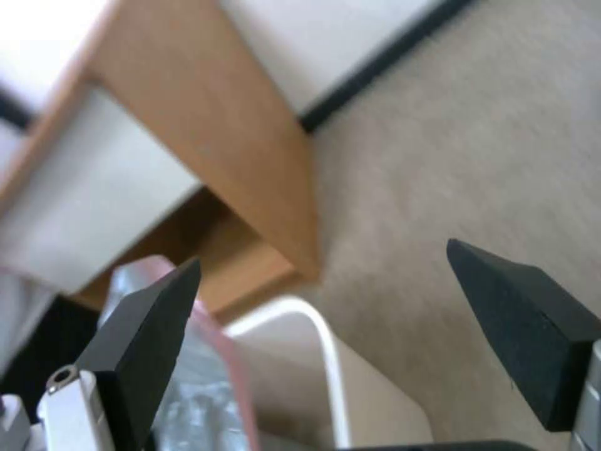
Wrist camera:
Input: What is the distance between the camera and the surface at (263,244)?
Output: 63.3 centimetres
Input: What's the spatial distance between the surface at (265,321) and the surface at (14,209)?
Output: 39.0 centimetres
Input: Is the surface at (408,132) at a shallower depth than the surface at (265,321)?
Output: no
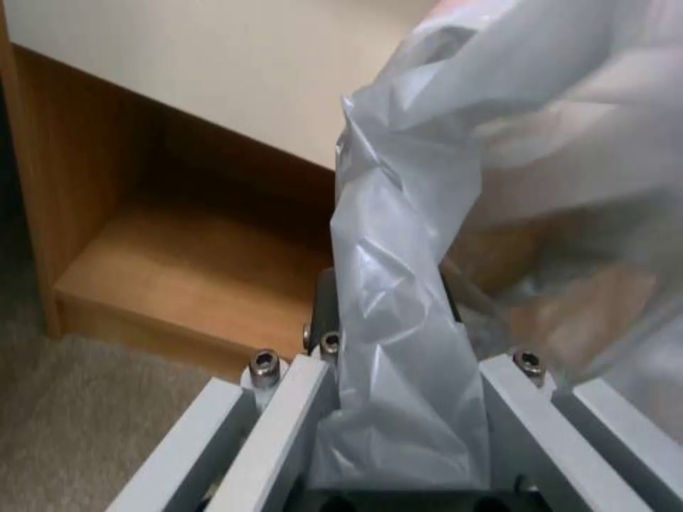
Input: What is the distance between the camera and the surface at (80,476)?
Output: 36.5 centimetres
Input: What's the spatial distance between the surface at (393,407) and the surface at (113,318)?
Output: 45.8 centimetres
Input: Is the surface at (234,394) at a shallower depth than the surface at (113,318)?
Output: yes
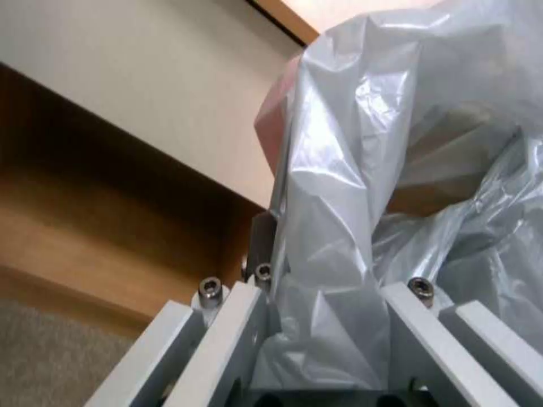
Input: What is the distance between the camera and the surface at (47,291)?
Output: 36.6 centimetres
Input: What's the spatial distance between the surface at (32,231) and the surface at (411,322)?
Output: 47.7 centimetres
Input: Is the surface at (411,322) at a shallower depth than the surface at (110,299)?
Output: yes
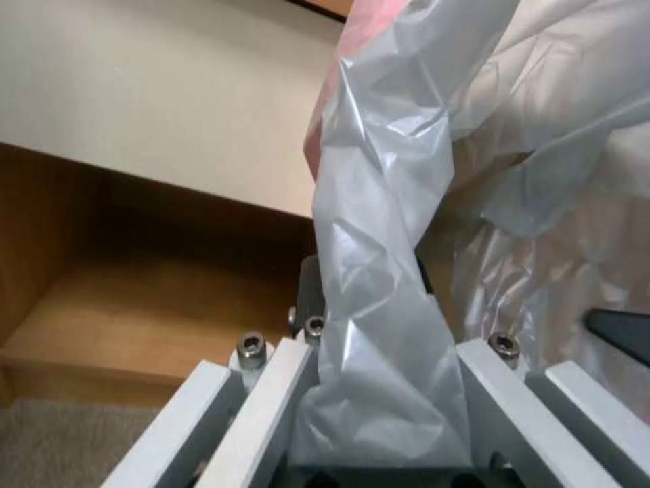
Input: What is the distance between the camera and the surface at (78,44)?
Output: 25.8 centimetres
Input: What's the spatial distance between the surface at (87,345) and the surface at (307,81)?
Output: 39.0 centimetres
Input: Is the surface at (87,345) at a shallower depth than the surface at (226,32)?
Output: no
